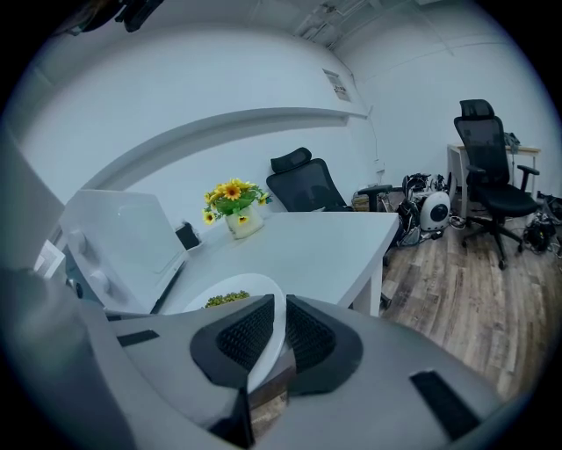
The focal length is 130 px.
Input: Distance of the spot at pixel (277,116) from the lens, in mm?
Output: Depth: 1035mm.
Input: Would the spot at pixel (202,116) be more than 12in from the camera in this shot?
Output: yes
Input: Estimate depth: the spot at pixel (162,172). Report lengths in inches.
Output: It's roughly 27.5in from the lens.
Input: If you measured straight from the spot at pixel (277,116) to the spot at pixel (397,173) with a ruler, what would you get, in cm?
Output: About 214.6cm, straight-line.
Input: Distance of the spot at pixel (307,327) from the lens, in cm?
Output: Maybe 7.5cm.
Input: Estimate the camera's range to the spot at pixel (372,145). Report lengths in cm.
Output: 178.2cm, roughly.
